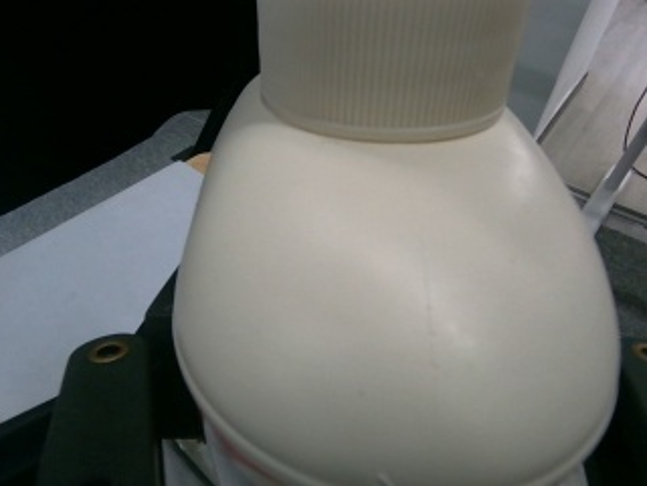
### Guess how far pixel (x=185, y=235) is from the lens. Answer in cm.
41.9 cm.

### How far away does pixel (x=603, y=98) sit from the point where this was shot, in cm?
195.0 cm.

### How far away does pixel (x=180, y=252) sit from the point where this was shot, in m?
0.403 m.

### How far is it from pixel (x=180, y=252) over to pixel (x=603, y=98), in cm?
215.7 cm.

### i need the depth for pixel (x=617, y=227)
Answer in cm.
138.8 cm.

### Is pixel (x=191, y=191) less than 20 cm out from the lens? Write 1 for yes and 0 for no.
0

